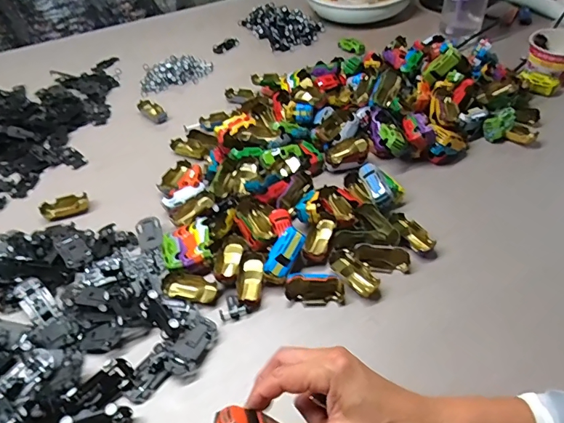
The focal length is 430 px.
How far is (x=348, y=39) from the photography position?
35.57 inches

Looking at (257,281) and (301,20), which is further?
(301,20)

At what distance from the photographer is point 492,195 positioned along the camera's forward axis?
0.66 metres

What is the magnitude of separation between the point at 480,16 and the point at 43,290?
0.89 meters

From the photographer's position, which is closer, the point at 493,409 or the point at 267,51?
the point at 493,409

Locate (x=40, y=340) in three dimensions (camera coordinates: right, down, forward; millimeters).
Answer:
(-256, 137, 460)

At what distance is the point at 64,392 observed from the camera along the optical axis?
16.31 inches

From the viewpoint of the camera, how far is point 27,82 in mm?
887

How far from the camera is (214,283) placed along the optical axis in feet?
1.67

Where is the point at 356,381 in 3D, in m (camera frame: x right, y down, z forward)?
(0.052, 0.119, 0.304)

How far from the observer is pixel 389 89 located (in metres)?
0.69

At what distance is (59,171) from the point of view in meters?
0.69

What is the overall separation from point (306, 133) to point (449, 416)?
44.6cm

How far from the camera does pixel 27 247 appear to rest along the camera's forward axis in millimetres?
542

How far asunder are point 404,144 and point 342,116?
116 mm

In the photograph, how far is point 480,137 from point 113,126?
2.032ft

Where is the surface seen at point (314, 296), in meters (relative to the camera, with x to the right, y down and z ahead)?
(0.037, 0.097, 0.496)

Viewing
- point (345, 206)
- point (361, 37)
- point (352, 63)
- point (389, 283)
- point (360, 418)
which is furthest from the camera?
point (361, 37)

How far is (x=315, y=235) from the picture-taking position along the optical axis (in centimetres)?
55.5

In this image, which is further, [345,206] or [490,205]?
[490,205]

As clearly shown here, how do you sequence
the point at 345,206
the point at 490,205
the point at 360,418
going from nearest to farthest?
the point at 360,418 → the point at 345,206 → the point at 490,205

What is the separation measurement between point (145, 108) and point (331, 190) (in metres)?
0.40

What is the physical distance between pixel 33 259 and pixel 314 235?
349 mm
